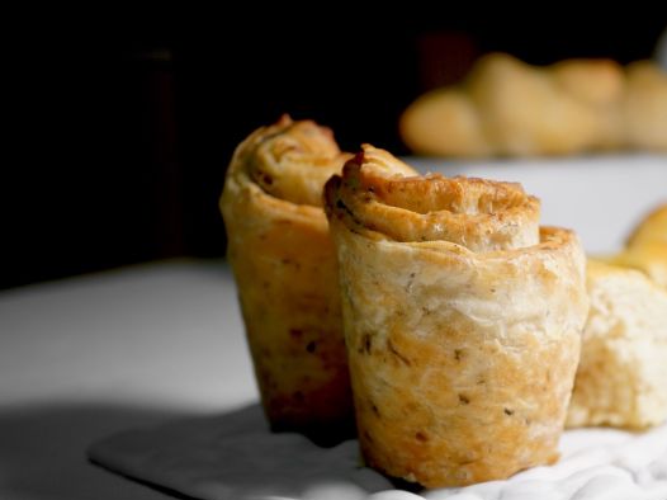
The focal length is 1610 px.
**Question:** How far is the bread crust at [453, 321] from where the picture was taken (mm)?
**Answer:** 419

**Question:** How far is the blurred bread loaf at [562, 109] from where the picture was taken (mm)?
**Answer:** 718

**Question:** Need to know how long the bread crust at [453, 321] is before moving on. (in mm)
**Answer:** 91

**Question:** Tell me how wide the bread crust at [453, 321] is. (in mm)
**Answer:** 64

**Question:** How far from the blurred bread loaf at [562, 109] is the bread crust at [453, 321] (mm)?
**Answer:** 316

